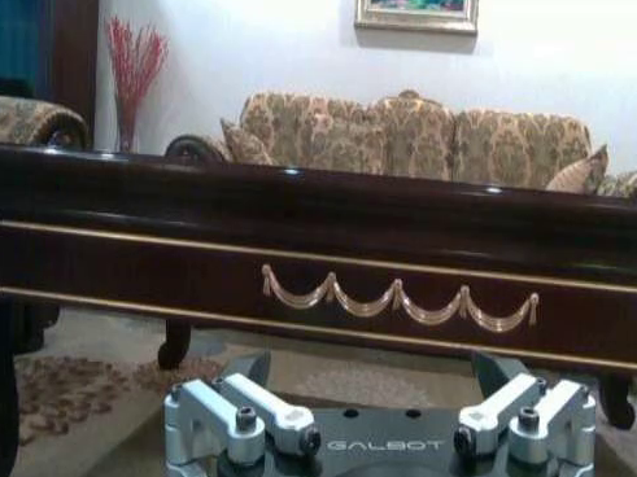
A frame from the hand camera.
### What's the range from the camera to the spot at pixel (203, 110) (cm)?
Approx. 287.0 cm

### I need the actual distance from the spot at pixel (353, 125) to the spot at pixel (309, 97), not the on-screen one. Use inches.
Approx. 12.6 in

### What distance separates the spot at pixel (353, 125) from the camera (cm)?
Approx. 235.7 cm

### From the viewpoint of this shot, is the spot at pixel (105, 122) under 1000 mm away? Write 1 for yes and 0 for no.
0

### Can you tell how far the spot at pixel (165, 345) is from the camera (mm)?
Approx. 1494 mm

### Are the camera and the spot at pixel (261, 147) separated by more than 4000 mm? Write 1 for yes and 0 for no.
0

